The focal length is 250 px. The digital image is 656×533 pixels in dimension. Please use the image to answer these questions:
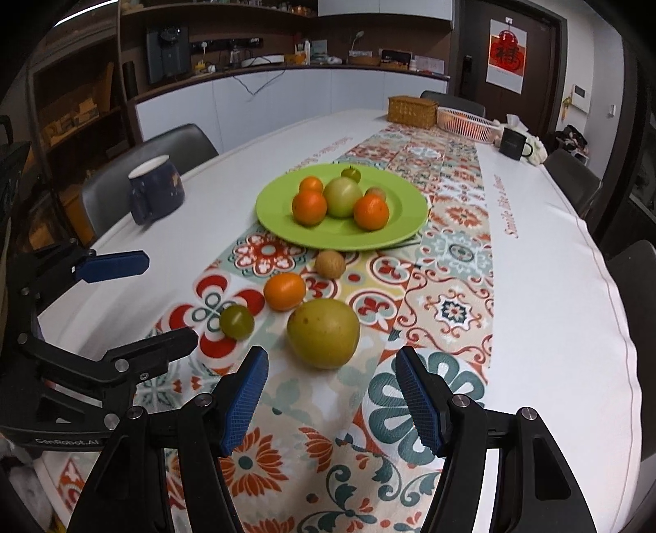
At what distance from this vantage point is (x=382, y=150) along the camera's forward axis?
502mm

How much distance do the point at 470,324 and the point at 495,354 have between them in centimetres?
3.7

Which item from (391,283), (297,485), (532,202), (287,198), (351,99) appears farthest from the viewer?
(351,99)

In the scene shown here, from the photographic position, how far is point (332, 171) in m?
0.371

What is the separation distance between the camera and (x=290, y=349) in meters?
0.189

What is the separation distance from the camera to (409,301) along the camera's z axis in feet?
0.719

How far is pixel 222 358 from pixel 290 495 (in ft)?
0.380

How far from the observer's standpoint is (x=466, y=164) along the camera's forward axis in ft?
1.581

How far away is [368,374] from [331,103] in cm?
207.5

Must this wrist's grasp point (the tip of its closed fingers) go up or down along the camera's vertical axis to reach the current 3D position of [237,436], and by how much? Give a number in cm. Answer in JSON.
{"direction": "down", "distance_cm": 1.8}

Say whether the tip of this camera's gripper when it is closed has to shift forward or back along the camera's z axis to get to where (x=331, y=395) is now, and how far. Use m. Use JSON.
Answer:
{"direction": "forward", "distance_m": 0.034}

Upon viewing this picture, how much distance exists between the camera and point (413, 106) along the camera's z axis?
2.196 feet

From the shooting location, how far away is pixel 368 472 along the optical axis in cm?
12.6

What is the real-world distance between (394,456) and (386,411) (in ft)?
0.110

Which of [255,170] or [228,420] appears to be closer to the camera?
[228,420]

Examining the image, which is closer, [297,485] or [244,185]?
[297,485]

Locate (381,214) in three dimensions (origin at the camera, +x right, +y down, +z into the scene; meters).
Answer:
(0.053, -0.072, 0.258)

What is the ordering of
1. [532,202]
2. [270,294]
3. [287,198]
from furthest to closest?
[532,202], [287,198], [270,294]

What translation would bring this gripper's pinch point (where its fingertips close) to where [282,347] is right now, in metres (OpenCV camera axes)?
(-0.040, 0.014, 0.061)

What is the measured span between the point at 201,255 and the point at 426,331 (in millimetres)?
251

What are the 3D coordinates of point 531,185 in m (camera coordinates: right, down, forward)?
(0.504, -0.246, 0.456)

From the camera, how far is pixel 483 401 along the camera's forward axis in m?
0.152

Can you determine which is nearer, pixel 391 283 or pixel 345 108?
pixel 391 283

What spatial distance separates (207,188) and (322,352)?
38.4cm

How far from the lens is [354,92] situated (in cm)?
154.7

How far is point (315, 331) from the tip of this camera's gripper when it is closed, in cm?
2.5

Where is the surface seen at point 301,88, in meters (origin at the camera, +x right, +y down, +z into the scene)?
(-0.196, -1.250, 1.272)
